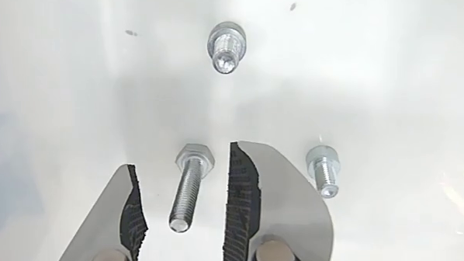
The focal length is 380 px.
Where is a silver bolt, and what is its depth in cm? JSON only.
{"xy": [228, 41], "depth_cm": 11.8}
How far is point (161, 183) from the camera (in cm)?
16.3
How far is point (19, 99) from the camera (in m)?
0.144
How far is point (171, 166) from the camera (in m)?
0.157
